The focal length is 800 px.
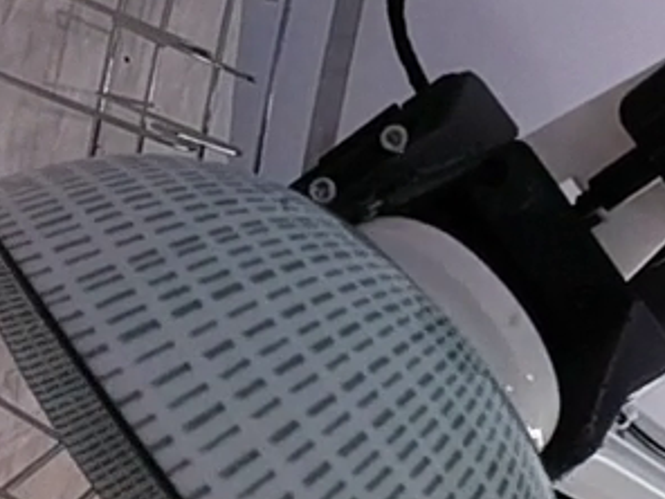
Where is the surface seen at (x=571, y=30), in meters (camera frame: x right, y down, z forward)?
(0.196, -0.182, 0.620)

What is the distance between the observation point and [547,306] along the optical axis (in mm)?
188

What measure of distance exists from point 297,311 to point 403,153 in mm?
128

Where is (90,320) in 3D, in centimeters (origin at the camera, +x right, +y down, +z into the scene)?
(-2.1, 0.6, 6.7)

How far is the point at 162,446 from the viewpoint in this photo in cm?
6.2

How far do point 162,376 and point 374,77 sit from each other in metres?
0.631

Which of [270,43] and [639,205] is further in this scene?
[270,43]

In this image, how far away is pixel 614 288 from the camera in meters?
0.184

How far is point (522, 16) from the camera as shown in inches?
24.53

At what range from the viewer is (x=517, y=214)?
18.8 centimetres

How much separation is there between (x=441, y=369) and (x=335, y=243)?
0.73 inches

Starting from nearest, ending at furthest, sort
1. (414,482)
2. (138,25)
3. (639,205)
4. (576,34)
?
(414,482)
(639,205)
(138,25)
(576,34)

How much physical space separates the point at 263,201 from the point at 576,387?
11.3 cm

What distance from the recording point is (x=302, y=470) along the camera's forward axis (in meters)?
0.067

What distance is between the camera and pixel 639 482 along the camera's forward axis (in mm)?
410

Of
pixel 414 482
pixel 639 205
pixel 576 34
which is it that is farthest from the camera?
pixel 576 34

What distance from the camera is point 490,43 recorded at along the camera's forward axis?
0.639 metres

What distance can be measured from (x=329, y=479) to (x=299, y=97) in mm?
642

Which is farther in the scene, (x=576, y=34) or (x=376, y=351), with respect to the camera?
(x=576, y=34)

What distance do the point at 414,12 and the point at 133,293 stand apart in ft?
1.991

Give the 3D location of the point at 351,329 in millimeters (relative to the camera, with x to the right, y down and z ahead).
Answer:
(2, 8, 81)

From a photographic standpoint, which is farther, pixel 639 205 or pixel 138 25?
pixel 138 25

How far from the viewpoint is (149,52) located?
410mm
